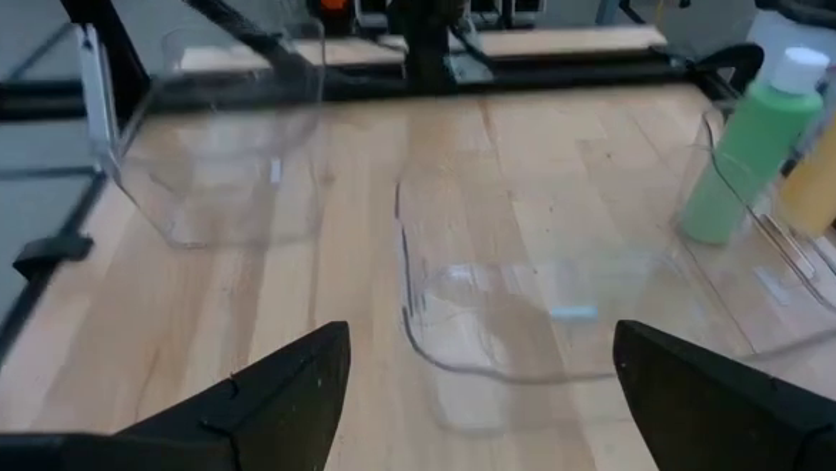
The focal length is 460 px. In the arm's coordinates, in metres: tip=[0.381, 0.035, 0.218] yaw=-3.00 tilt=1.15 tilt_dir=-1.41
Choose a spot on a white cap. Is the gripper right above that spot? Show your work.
White cap: pixel (801, 69)
Going straight down, the gripper lands: below the image
Error right in the image ≈ 0.237 m
Error up in the image ≈ 0.253 m
Image right, in the arm's axes = (cos(yaw), sin(yaw)) = (cos(-3.00), sin(-3.00)) = (-0.990, -0.141)
Image up, in the arm's axes = (-sin(yaw), cos(yaw)) = (0.141, -0.990)
Move = error right * image right + error up * image up = 0.237 * (-0.990, -0.141) + 0.253 * (0.141, -0.990) = (-0.199, -0.284) m
Target = tip + move = (0.381, 0.035) + (-0.199, -0.284) = (0.182, -0.249) m
Distance to move = sqrt((-0.199)^2 + (-0.284)^2) = 0.347 m
Lined up (within 0.02 m)? 0.347 >= 0.02, so no
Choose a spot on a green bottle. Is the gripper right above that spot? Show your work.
Green bottle: pixel (779, 106)
Going straight down, the gripper lands: below the image
Error right in the image ≈ 0.230 m
Error up in the image ≈ 0.245 m
Image right, in the arm's axes = (cos(yaw), sin(yaw)) = (cos(-3.00), sin(-3.00)) = (-0.990, -0.141)
Image up, in the arm's axes = (-sin(yaw), cos(yaw)) = (0.141, -0.990)
Move = error right * image right + error up * image up = 0.230 * (-0.990, -0.141) + 0.245 * (0.141, -0.990) = (-0.193, -0.275) m
Target = tip + move = (0.381, 0.035) + (-0.193, -0.275) = (0.188, -0.240) m
Distance to move = sqrt((-0.193)^2 + (-0.275)^2) = 0.336 m
Lined up (within 0.02 m)? 0.336 >= 0.02, so no
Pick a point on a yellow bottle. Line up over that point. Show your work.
Yellow bottle: pixel (832, 173)
Going straight down, the gripper lands: below the image
Error right in the image ≈ 0.313 m
Error up in the image ≈ 0.257 m
Image right, in the arm's axes = (cos(yaw), sin(yaw)) = (cos(-3.00), sin(-3.00)) = (-0.990, -0.141)
Image up, in the arm's axes = (-sin(yaw), cos(yaw)) = (0.141, -0.990)
Move = error right * image right + error up * image up = 0.313 * (-0.990, -0.141) + 0.257 * (0.141, -0.990) = (-0.274, -0.299) m
Target = tip + move = (0.381, 0.035) + (-0.274, -0.299) = (0.107, -0.264) m
Distance to move = sqrt((-0.274)^2 + (-0.299)^2) = 0.406 m
Lined up already (within 0.02 m)? 0.406 >= 0.02, so no
